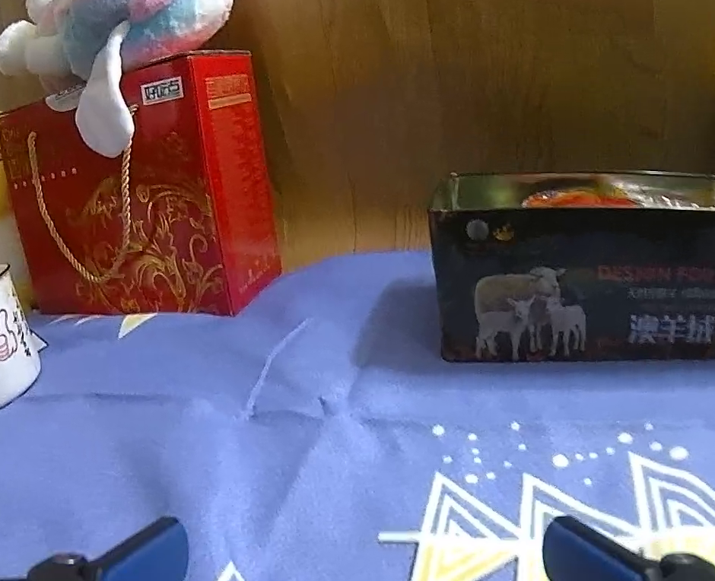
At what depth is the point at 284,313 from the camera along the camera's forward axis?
388 mm

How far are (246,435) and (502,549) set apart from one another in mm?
132

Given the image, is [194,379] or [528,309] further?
[194,379]

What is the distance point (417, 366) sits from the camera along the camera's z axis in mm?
298

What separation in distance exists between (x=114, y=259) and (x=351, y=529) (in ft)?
1.055

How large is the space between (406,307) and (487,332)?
0.302 ft

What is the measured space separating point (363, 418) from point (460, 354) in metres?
0.071

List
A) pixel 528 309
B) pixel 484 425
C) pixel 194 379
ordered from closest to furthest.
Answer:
pixel 484 425, pixel 528 309, pixel 194 379

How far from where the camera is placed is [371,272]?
439 mm

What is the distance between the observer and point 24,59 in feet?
1.270

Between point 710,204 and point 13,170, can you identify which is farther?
point 13,170

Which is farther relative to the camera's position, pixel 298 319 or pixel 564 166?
pixel 564 166

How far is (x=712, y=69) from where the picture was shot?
0.367 m

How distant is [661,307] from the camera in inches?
10.38

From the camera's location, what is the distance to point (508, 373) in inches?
11.06

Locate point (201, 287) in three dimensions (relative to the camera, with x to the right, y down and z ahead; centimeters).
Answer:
(-11.7, -0.4, 41.6)

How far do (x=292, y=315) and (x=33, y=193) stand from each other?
256 mm

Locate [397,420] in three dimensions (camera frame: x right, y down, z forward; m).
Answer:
(0.018, 0.059, 0.253)

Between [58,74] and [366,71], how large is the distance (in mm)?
248

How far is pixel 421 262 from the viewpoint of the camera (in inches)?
17.50

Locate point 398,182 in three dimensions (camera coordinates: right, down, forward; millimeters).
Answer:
(35, -94, 482)

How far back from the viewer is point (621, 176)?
36.0 centimetres

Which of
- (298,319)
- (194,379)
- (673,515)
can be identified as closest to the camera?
(673,515)
